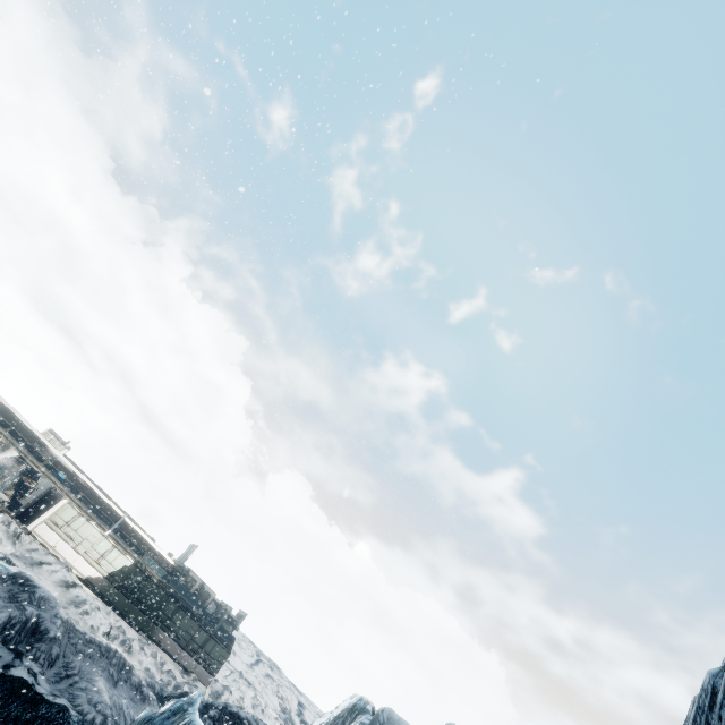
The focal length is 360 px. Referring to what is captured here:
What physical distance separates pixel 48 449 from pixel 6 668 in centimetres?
2368

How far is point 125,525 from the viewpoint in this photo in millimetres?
31188

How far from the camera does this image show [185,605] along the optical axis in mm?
29219

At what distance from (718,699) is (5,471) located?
159 ft

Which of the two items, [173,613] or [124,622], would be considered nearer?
[124,622]

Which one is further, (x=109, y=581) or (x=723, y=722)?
(x=109, y=581)

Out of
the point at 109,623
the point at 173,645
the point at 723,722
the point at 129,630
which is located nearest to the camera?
the point at 723,722

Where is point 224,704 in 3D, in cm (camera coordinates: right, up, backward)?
(-767, -1904, -2020)

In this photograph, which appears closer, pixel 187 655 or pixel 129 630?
pixel 129 630

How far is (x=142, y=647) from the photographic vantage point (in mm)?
24547

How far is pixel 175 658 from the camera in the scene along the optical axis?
1111 inches

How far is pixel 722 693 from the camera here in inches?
591

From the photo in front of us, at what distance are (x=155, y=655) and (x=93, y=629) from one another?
5.52 metres

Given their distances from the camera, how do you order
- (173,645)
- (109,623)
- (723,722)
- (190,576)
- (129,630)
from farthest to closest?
(190,576), (173,645), (129,630), (109,623), (723,722)

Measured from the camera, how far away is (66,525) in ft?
89.5

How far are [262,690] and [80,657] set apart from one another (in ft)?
123

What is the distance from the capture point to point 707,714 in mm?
15367

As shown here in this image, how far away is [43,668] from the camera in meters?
12.9

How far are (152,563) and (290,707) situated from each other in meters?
31.5

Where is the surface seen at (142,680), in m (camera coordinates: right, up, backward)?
(-10.22, -14.74, -16.81)

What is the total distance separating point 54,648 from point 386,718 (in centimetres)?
1472

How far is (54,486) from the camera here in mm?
27844

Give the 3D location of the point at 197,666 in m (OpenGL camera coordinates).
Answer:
(-13.10, -24.18, -28.81)
